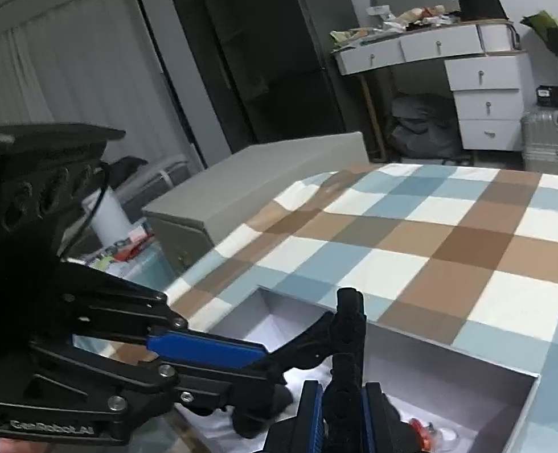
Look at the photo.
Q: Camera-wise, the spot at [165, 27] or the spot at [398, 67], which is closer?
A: the spot at [398, 67]
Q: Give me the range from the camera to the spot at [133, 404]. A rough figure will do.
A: 4 inches
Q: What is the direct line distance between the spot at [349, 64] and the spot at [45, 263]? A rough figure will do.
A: 76 inches
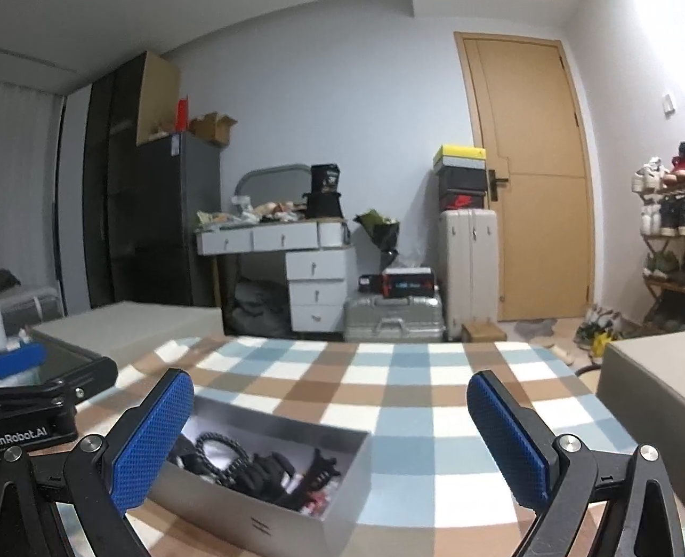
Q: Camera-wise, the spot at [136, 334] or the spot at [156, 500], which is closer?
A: the spot at [156, 500]
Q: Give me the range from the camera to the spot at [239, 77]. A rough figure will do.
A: 87 inches
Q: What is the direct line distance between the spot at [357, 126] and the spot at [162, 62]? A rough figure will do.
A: 73 inches
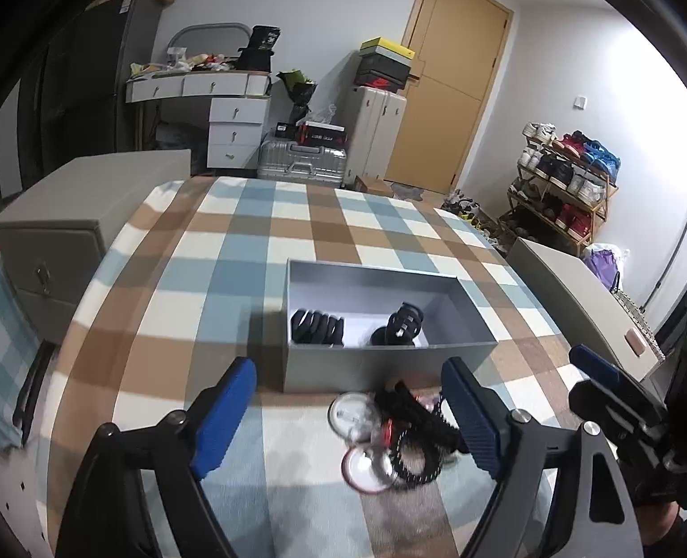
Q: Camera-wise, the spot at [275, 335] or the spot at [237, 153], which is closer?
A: the spot at [275, 335]
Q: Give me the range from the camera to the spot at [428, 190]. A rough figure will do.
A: 94 inches
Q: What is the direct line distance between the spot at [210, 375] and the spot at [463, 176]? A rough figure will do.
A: 105 inches
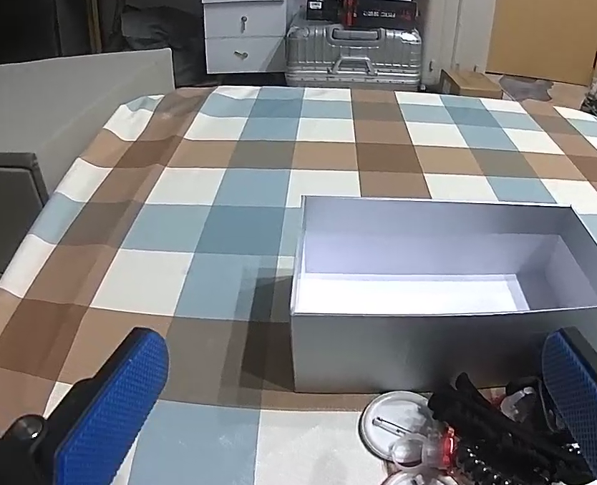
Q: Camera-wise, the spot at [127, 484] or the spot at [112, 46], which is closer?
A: the spot at [127, 484]
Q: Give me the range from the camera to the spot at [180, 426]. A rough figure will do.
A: 8 inches
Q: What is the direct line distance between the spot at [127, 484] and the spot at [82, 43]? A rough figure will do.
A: 82 inches
